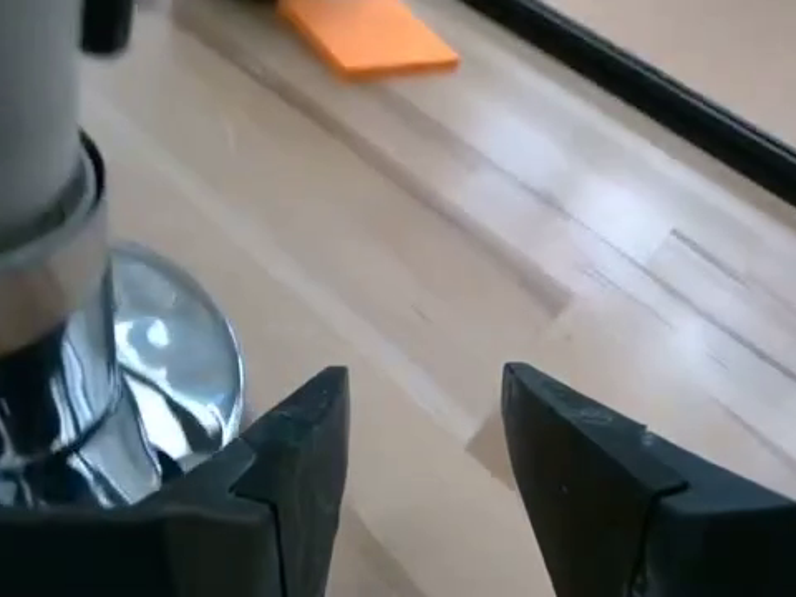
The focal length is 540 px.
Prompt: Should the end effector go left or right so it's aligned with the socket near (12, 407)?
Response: left

